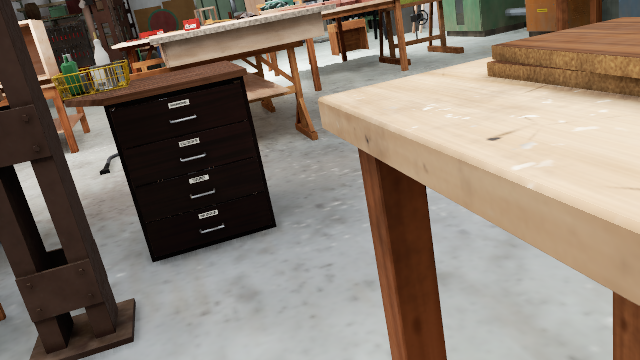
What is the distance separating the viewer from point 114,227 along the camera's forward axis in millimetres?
3111

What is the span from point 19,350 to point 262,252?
1.02 metres

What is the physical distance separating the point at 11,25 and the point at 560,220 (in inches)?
71.32

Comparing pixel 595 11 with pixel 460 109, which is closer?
pixel 460 109

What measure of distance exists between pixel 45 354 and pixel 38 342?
0.11 metres

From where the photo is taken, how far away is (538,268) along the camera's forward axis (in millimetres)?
1898

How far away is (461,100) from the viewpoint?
604 millimetres

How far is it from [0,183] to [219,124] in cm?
96.6

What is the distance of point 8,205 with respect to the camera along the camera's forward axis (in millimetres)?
1733

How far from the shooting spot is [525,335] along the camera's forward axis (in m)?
1.57

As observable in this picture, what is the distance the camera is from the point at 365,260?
218.4 centimetres

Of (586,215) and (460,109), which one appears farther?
(460,109)

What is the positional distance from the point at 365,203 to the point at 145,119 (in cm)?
115.9

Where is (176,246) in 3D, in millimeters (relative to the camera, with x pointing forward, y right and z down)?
(2535, -685, 317)

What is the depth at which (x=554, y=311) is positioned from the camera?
1653 mm

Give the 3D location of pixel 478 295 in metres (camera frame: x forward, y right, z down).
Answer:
(1.807, 0.539, 0.393)

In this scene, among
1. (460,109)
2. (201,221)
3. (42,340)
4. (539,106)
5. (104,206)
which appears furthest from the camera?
(104,206)

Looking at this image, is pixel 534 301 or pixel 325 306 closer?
pixel 534 301

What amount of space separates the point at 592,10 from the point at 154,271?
437.9 centimetres

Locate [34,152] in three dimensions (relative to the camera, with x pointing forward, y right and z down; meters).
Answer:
(1.704, -0.915, -0.088)

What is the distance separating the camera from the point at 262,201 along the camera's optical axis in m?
2.60

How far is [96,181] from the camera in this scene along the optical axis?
4.20 metres

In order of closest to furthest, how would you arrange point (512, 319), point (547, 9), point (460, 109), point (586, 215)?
point (586, 215)
point (460, 109)
point (512, 319)
point (547, 9)
